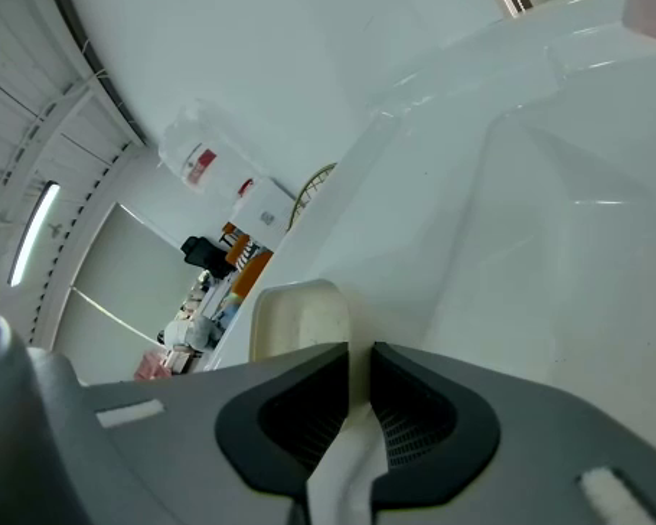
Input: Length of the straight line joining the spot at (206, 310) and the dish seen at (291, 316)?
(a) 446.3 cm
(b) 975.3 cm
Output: a
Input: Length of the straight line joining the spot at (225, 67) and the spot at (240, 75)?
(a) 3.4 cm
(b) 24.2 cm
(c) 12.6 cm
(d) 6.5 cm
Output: d
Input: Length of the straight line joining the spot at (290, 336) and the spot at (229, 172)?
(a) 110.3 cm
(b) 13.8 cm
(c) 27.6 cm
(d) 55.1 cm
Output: a
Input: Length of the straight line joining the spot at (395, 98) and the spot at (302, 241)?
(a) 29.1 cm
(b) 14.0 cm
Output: a
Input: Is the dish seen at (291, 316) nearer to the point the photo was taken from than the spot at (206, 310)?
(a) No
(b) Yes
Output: b
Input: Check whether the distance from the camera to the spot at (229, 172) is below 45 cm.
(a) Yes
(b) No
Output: b
